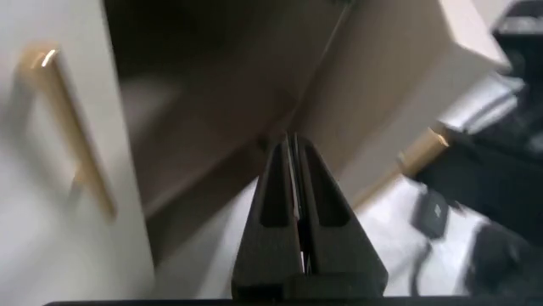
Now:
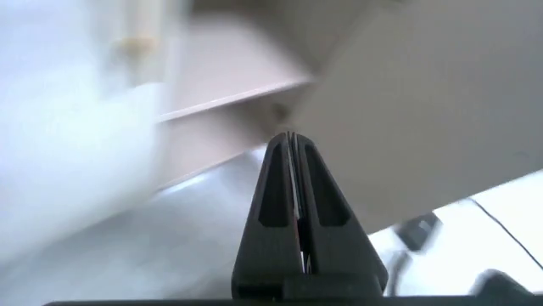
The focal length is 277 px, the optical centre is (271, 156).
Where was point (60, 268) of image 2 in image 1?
out of view
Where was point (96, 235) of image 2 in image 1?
out of view
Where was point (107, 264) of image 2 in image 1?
out of view
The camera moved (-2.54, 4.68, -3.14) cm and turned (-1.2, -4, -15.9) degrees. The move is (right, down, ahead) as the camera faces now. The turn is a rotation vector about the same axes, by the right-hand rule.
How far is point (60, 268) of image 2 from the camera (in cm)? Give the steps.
Same point in image 1: out of view, so can't triangulate
Depth by eye ≈ 56.8 cm
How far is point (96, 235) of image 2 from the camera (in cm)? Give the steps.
Same point in image 1: out of view, so can't triangulate
Depth by eye ≈ 62.4 cm
